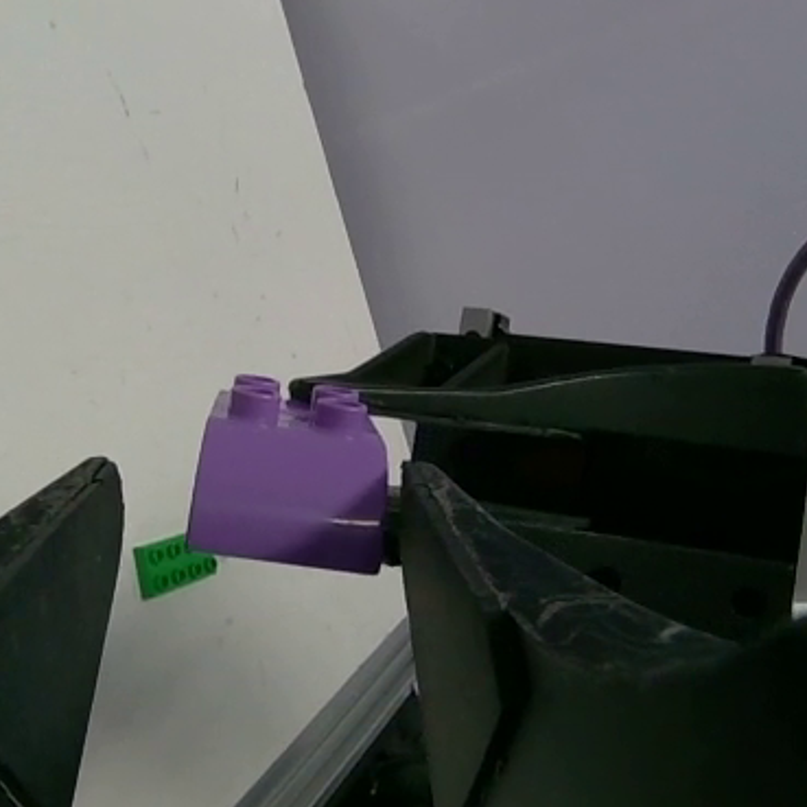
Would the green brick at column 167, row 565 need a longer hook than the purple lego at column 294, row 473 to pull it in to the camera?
Yes

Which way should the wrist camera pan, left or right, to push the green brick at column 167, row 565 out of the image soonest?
Right

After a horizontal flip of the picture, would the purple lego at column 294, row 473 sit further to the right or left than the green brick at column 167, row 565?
Left

